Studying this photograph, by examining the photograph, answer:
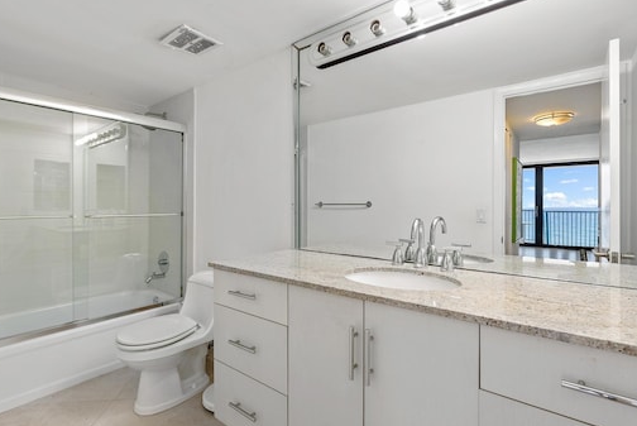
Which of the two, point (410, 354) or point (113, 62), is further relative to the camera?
point (113, 62)

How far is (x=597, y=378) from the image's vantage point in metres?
0.73

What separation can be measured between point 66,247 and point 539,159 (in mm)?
3072

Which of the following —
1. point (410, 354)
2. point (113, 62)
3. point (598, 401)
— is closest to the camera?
point (598, 401)

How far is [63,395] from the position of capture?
1.97 metres

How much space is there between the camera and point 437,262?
58.2 inches

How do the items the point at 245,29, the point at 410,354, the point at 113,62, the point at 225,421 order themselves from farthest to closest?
1. the point at 113,62
2. the point at 245,29
3. the point at 225,421
4. the point at 410,354

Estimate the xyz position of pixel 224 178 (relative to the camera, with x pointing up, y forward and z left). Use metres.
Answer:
(0.25, 2.49, 0.71)

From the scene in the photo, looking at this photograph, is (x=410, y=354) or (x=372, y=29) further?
(x=372, y=29)

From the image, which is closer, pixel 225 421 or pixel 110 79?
pixel 225 421

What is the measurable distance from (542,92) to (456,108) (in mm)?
300

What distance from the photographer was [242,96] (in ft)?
7.66

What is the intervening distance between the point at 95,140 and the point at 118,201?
20.0 inches

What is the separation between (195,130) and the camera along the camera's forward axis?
8.87ft

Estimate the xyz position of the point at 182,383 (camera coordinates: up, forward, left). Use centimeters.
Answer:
(-106, 205, 85)

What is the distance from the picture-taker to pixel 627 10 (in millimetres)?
1181

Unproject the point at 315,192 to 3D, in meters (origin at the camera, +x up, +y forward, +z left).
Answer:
(0.12, 1.99, 0.03)

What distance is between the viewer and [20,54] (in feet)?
6.63

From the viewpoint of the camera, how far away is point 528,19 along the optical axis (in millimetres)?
1346

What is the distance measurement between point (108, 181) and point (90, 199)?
0.21 m

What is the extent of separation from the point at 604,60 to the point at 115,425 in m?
2.67

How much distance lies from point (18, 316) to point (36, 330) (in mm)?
390

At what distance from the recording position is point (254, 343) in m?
1.37
